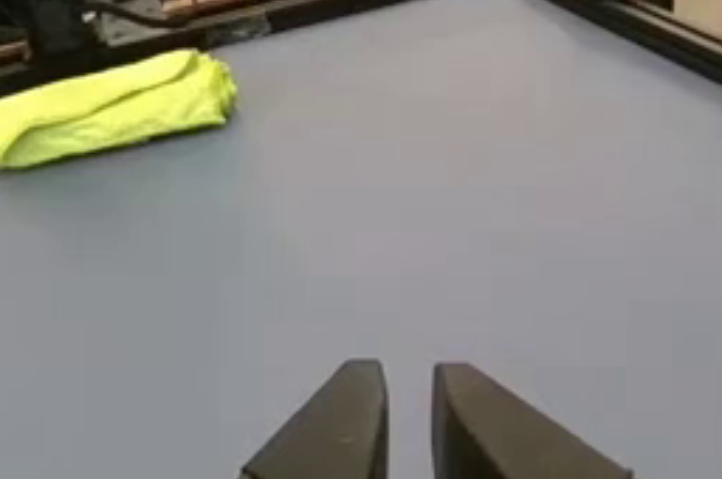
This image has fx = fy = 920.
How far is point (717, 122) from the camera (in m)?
0.50
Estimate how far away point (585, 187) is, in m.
0.47
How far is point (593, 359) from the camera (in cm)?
34.8
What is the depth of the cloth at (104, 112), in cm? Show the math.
Physical span ≈ 5.4 cm
Edge pixels: (96, 74), (112, 148)
Span in the image = √((112 - 96)² + (148 - 74)²) = 76 px
Distance = focal length × physical span / span in the image = 920 × 5.4 / 76 = 65.4 cm
